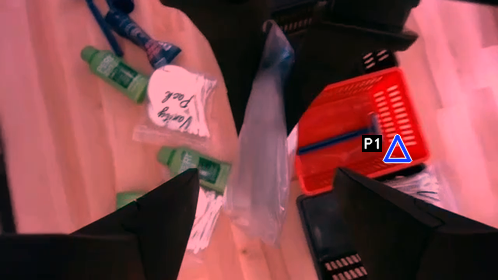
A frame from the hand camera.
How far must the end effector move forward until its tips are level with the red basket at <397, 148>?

Approximately 204 millimetres.

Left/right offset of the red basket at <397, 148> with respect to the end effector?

Right by 181 millimetres.

